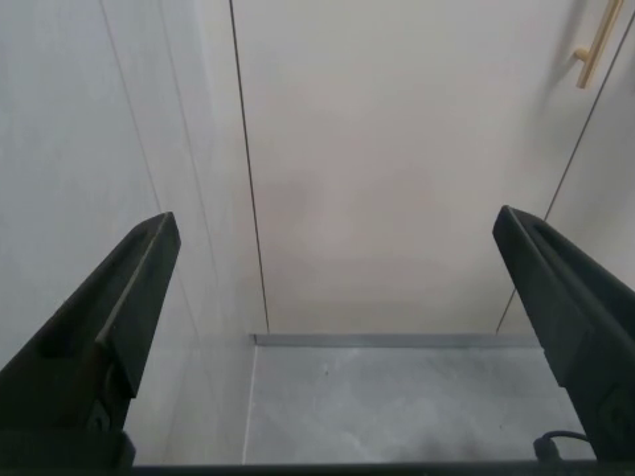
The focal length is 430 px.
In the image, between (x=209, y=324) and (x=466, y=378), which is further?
(x=466, y=378)

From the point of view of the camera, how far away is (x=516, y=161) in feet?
1.750

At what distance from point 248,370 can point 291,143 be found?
0.409 m

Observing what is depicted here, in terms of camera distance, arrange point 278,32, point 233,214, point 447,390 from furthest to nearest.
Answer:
point 447,390 → point 233,214 → point 278,32

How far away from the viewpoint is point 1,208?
0.462 feet

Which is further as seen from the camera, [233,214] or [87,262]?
[233,214]

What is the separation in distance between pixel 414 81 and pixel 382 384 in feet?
1.767

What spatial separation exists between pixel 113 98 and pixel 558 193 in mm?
547

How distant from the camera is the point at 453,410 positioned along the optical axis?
2.461 ft

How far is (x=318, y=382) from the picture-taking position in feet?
2.556

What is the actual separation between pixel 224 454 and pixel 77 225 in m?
0.432

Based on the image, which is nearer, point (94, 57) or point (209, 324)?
point (94, 57)

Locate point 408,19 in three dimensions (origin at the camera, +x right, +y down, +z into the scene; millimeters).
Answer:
(89, -215, 425)

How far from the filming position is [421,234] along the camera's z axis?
1.972ft

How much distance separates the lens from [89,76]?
0.194 m

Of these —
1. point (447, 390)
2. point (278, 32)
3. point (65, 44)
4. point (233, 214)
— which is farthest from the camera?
point (447, 390)

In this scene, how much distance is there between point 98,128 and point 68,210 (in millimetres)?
47

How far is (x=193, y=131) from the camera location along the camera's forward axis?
381 millimetres

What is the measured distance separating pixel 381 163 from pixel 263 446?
0.489m

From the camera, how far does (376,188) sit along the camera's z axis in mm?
550

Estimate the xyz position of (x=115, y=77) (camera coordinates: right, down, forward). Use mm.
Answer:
(-105, -84, 221)

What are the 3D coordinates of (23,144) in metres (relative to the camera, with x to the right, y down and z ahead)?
(-0.106, -0.034, 0.151)

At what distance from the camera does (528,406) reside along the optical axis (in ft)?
2.491
